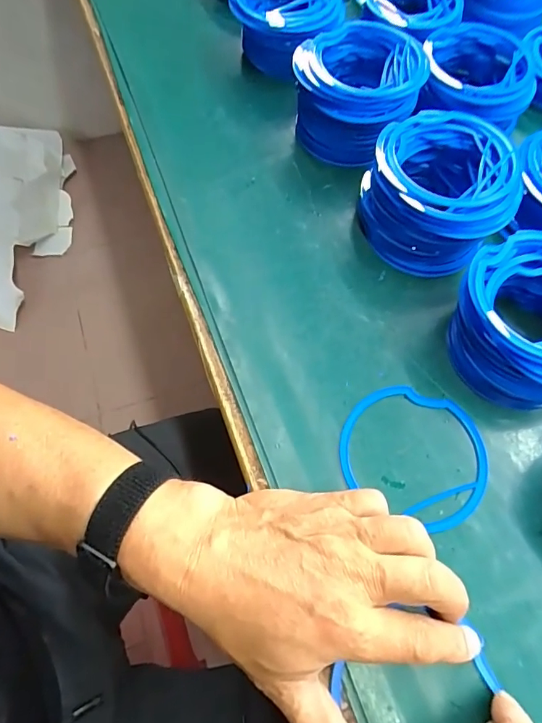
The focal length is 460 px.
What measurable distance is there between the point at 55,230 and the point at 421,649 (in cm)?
134.9

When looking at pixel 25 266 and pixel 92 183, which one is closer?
pixel 25 266

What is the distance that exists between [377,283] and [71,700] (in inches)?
17.20

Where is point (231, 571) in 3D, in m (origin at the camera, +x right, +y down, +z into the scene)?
(-0.020, 0.107, 0.235)

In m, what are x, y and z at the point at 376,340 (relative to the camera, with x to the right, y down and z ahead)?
(0.077, -0.016, 0.338)

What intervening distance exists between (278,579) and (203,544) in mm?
44

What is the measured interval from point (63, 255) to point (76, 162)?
14.01 inches

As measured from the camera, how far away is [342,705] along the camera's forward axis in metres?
0.247

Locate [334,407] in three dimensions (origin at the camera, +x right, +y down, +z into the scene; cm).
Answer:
(4.3, 3.1, 31.4)

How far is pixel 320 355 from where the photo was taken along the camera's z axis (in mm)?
330

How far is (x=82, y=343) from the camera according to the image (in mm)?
1260

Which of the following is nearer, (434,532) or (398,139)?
(434,532)

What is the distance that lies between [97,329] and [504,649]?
1230 millimetres

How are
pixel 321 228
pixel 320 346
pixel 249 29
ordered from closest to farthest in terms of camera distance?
pixel 320 346 → pixel 321 228 → pixel 249 29

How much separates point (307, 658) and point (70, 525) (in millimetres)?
140

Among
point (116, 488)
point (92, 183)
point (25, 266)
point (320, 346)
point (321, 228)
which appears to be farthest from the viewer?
point (92, 183)

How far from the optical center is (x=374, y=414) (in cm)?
31.4

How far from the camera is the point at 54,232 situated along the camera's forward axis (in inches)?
50.45

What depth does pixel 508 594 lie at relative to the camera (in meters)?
0.270

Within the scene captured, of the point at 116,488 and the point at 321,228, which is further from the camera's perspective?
the point at 321,228

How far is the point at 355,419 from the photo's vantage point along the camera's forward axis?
31.2 centimetres

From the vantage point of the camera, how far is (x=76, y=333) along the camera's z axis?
49.24 inches

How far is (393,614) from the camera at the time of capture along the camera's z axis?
0.761ft
